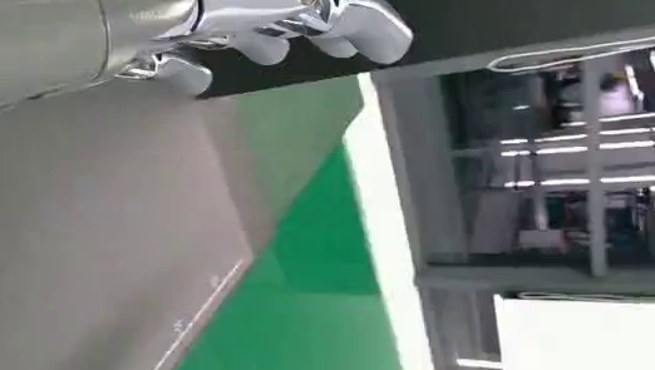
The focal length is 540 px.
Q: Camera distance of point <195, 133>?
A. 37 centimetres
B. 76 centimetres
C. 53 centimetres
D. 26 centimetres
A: A
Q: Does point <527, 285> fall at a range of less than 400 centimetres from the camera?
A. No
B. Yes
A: B
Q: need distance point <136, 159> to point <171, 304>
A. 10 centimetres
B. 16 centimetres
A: A
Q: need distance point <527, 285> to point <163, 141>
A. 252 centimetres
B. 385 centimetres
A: A
